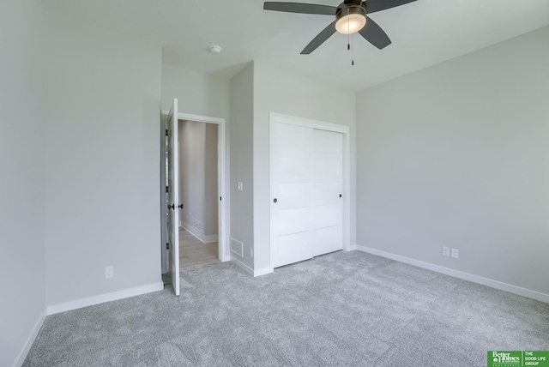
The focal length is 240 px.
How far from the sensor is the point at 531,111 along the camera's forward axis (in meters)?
2.58

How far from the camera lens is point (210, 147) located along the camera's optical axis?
4.82 metres

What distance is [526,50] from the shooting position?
8.50ft

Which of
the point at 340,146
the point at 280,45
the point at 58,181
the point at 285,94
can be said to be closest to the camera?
the point at 58,181

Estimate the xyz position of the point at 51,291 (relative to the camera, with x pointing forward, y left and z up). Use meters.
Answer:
(2.26, 2.09, -1.01)

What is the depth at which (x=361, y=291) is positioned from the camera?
8.96 ft

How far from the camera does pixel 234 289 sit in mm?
2766

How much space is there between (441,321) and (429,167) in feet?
6.63

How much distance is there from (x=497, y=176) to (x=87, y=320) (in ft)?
14.7

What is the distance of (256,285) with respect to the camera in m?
2.88

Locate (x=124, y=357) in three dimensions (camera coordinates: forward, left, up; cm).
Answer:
(171, 106, -123)

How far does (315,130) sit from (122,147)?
269cm

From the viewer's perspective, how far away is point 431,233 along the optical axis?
3.36 meters

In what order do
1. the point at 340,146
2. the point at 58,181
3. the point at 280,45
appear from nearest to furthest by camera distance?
1. the point at 58,181
2. the point at 280,45
3. the point at 340,146

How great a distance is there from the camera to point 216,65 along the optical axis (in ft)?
10.9

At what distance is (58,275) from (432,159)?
454cm

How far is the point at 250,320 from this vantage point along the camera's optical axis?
216 cm

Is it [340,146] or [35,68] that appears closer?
[35,68]

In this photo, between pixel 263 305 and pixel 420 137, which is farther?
pixel 420 137

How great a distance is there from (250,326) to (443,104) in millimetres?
3561

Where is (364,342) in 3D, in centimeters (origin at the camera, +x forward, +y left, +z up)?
(187, -70, -123)

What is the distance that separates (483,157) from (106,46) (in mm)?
4415

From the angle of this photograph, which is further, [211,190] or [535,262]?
[211,190]
